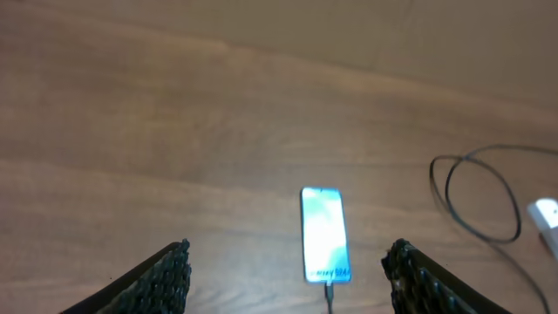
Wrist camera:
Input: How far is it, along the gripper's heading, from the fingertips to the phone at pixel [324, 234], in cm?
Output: Roughly 30.5 cm ahead of the tips.
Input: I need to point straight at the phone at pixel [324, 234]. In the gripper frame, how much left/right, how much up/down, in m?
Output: You'd move 0.077 m right and 0.257 m down.
